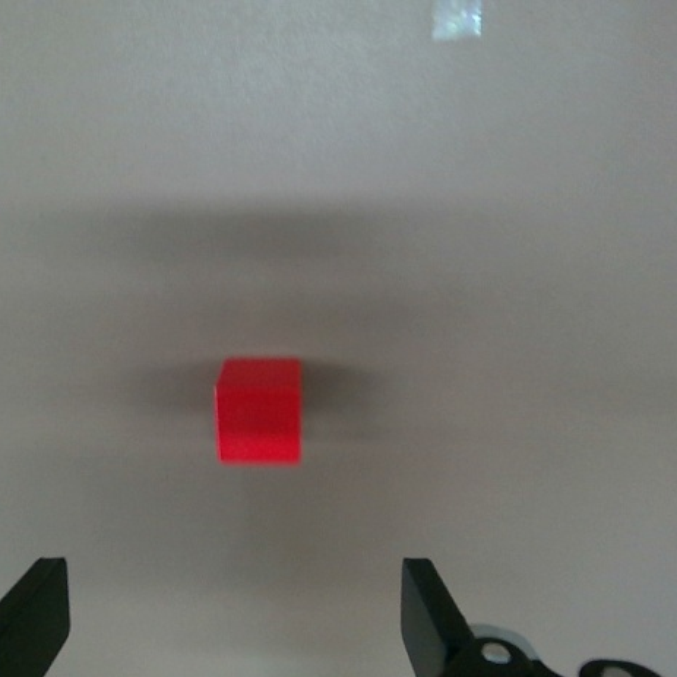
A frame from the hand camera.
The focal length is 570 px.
Input: you need to point at the red block @ (256,388) - up or down in your camera picture?
Output: Up
Input: If the end effector travels 8 inches straight along where it's pointed, does it stop short of the red block @ (256,388)?
Output: No
